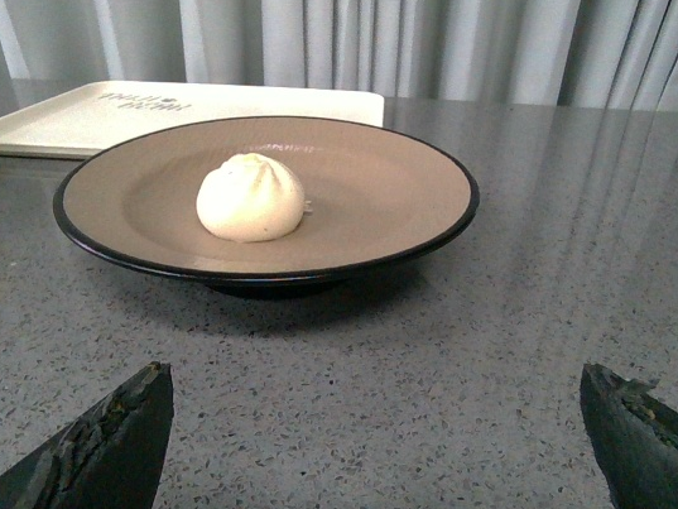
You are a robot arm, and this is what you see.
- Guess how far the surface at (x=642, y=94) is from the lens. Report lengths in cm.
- It's 65.2 cm away.
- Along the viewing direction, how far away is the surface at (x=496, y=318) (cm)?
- The depth is 24.7 cm.
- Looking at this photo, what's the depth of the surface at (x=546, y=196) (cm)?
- Looks like 39.0 cm.
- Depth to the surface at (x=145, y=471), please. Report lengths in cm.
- That's 8.9 cm.
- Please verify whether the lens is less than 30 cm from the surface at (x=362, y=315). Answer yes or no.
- yes
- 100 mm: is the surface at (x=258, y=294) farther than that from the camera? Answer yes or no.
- yes
